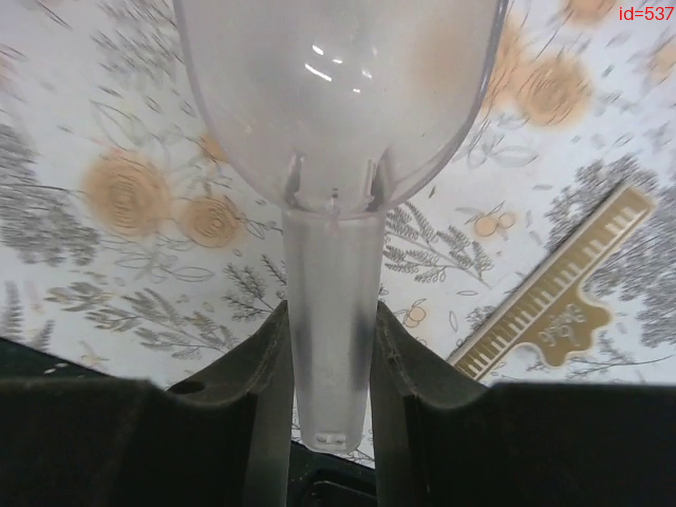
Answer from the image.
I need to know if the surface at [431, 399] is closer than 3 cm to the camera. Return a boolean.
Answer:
False
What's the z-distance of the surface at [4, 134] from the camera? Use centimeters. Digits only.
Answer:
18.8
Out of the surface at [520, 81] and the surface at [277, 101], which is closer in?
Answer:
surface at [277, 101]
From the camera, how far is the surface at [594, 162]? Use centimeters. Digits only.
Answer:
20.1
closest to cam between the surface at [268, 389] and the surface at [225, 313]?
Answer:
surface at [268, 389]
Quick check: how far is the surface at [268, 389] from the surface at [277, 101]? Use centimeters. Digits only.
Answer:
5.5
